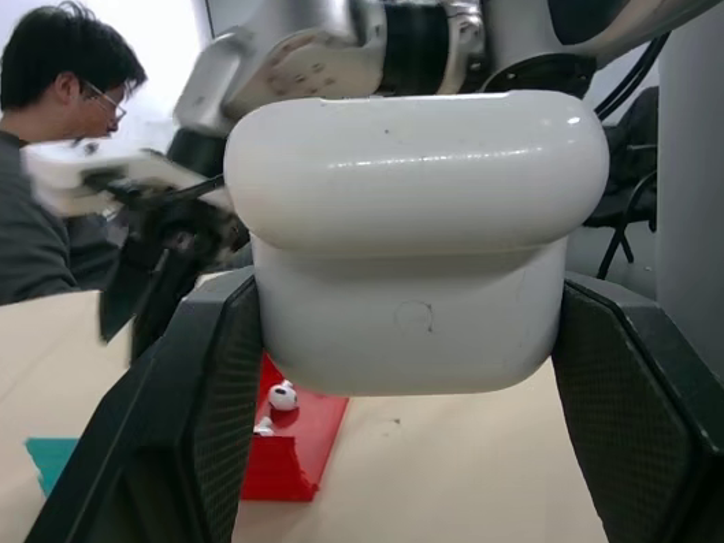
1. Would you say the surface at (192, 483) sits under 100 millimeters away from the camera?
yes
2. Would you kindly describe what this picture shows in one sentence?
A black gripper holds a glossy white case above a pale table with a red holder containing small white earbuds, while another robot arm and a seated person are visible behind it.
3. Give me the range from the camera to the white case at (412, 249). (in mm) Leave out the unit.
78
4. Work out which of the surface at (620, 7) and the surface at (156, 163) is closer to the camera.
surface at (156, 163)
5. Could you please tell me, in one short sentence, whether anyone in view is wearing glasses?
Yes, someone on the left is wearing glasses.
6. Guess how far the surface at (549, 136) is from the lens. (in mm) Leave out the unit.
74
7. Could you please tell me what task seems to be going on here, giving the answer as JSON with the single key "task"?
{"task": "handling a white earbud case with a gripper"}
